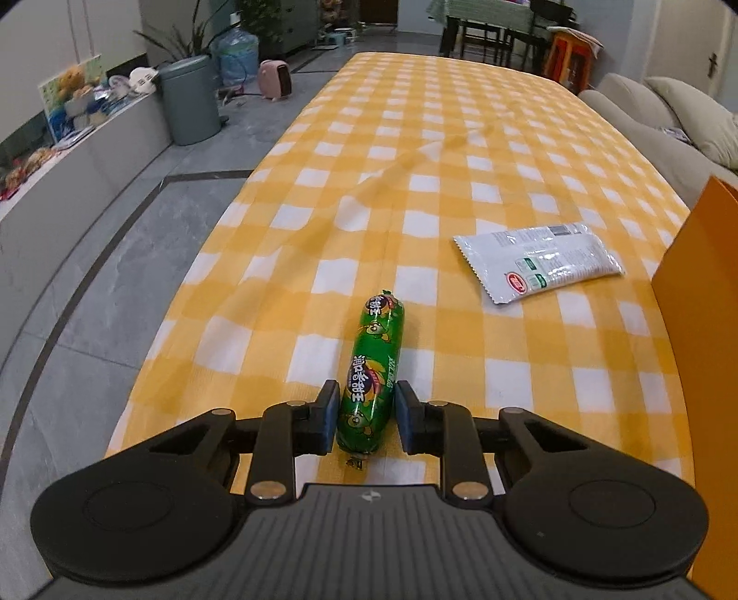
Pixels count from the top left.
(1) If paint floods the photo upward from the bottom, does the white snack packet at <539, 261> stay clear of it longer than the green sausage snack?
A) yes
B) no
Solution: A)
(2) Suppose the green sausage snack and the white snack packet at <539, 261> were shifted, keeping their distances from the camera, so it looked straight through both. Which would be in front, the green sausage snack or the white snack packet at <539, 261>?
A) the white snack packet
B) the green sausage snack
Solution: B)
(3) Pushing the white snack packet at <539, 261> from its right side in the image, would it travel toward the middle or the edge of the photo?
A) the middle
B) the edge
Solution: A)
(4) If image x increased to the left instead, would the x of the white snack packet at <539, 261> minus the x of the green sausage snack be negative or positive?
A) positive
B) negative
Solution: B)
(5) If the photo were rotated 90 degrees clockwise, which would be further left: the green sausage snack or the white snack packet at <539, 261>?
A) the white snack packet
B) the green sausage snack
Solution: B)
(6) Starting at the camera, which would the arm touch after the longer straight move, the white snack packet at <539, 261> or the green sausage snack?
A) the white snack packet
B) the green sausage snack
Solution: A)
